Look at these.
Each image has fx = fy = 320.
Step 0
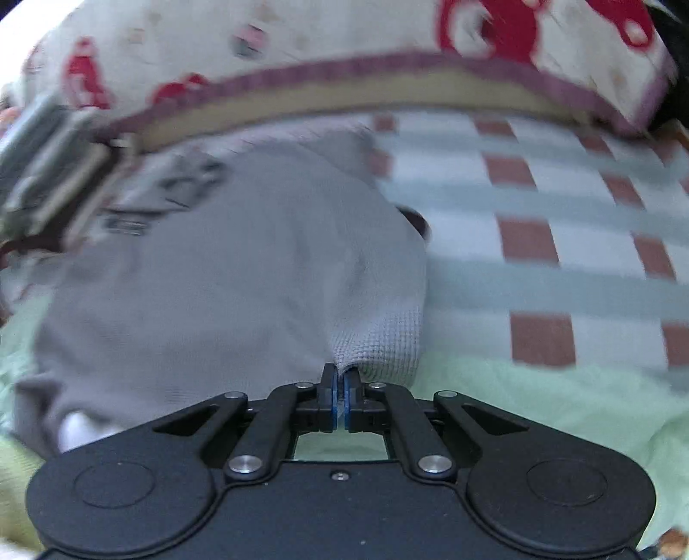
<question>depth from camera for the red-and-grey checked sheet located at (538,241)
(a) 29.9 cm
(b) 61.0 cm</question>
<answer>a</answer>
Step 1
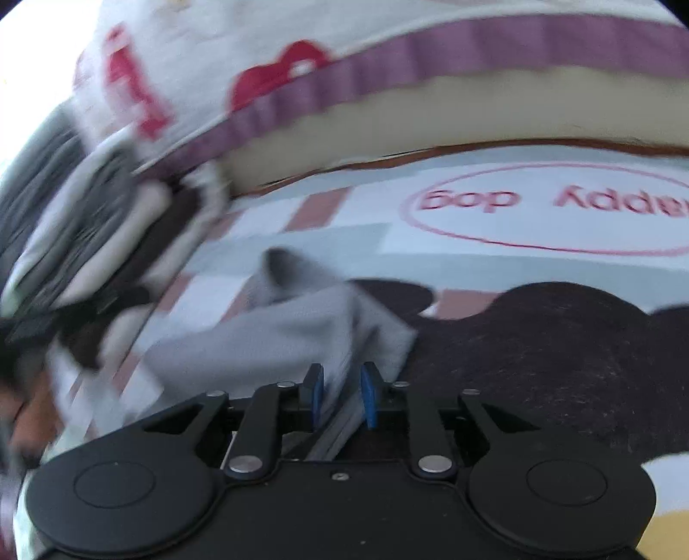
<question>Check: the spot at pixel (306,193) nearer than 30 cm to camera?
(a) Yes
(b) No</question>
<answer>b</answer>
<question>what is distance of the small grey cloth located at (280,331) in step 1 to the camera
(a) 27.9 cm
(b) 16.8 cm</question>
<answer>b</answer>
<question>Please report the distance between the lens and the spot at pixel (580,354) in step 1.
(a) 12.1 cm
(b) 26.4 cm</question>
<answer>a</answer>
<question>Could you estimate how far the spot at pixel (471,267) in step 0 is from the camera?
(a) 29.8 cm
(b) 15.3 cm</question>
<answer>a</answer>
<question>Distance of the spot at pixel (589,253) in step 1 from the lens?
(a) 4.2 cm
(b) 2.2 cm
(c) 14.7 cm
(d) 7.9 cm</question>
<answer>c</answer>
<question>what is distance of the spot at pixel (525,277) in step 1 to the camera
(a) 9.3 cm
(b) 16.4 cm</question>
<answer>b</answer>
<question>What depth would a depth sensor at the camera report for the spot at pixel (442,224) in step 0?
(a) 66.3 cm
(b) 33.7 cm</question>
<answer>b</answer>
